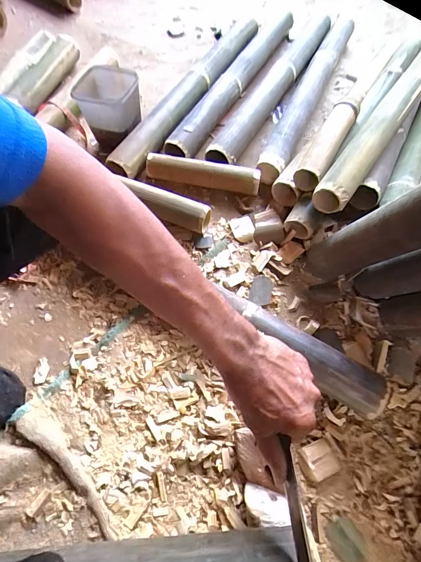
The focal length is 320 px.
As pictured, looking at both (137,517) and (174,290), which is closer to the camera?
(174,290)

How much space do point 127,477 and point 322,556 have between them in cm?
26.8

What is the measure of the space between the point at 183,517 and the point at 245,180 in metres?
0.561

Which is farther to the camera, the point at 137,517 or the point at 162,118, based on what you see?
the point at 162,118

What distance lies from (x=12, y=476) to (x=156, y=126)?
662 mm

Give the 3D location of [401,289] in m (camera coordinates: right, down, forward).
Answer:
(0.284, 0.012, 0.473)

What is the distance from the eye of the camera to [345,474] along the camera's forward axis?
441 mm

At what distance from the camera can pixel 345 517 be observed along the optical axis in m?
0.420

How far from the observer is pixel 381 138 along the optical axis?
568 mm

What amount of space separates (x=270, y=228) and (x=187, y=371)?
303 mm

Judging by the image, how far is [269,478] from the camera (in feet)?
1.411

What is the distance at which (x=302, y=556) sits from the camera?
309 millimetres

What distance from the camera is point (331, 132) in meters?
0.602

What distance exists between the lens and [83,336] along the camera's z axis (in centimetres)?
53.7

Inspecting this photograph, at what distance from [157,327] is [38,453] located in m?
0.239

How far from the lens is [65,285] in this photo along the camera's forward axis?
1.884ft

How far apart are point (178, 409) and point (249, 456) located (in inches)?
4.78

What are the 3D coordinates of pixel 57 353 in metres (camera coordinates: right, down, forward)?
(-0.251, 0.118, 0.525)

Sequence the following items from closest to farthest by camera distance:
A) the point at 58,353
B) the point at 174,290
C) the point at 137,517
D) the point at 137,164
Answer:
1. the point at 174,290
2. the point at 137,517
3. the point at 58,353
4. the point at 137,164

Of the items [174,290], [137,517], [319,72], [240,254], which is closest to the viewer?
[174,290]

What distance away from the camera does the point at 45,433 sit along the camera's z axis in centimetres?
45.6

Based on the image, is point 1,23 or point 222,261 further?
point 1,23

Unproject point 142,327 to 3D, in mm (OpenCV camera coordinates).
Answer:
(-114, 78, 533)
